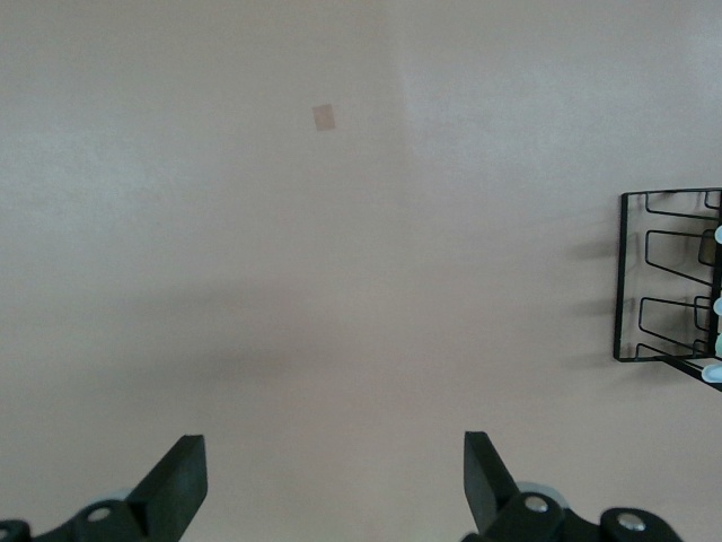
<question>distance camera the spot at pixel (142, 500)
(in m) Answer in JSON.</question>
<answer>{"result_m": 0.114}</answer>
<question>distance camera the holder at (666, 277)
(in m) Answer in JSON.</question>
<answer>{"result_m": 0.575}</answer>
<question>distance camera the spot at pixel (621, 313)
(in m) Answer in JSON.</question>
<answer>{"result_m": 0.582}</answer>
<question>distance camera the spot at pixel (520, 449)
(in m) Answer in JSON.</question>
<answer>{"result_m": 0.616}</answer>
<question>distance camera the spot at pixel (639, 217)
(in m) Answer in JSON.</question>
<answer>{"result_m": 0.562}</answer>
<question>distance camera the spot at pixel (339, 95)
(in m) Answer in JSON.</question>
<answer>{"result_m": 0.535}</answer>
